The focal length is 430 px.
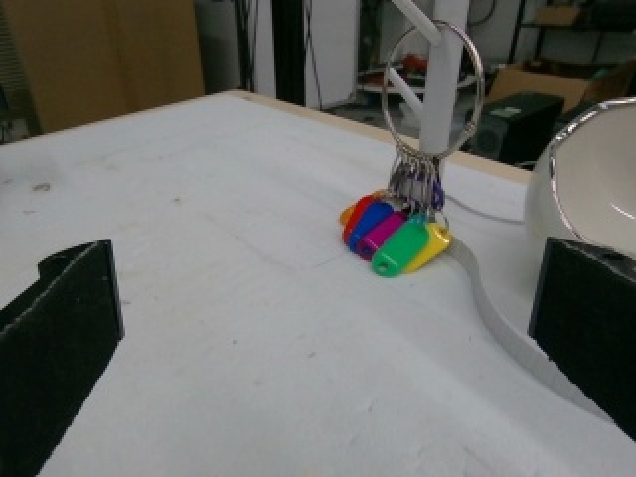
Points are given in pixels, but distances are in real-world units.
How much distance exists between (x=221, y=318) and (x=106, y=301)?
0.179 meters

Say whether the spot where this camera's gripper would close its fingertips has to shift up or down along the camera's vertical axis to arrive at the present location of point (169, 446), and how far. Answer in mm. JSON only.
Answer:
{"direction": "down", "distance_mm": 87}

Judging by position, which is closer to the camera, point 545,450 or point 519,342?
point 545,450

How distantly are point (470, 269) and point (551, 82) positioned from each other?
7.469 ft

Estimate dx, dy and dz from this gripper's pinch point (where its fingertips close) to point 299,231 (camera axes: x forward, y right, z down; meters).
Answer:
(0.231, -0.014, -0.012)

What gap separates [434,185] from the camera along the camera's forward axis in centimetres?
30.8

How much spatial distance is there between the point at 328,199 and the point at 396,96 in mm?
2681

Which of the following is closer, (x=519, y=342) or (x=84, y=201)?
(x=519, y=342)

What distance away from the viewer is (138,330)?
0.816 ft

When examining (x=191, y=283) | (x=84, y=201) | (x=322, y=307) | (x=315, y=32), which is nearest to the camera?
(x=322, y=307)

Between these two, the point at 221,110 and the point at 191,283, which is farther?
the point at 221,110

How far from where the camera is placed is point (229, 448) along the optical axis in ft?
0.617

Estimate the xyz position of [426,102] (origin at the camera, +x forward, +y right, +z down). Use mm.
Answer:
(302, 73, -93)

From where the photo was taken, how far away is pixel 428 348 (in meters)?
0.239

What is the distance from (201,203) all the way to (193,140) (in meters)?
0.180

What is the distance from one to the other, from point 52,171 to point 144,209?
16.7cm

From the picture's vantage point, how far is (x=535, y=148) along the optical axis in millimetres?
1665

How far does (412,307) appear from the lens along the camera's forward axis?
0.267 m

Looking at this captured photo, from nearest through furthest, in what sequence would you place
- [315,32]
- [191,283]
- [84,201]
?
[191,283]
[84,201]
[315,32]

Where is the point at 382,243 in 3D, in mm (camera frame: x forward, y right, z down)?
(302, 43, 3)

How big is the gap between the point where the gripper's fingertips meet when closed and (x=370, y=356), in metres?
0.137

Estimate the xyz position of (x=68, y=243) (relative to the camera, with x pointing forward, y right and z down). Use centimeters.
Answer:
(33.1, -20.1, 0.4)

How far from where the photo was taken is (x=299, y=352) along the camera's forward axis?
0.236 meters

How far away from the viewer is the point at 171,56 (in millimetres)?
1906

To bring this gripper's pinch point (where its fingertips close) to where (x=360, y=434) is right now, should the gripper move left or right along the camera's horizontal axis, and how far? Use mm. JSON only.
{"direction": "right", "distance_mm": 20}

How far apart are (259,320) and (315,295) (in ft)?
0.134

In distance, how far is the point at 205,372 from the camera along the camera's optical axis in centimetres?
22.3
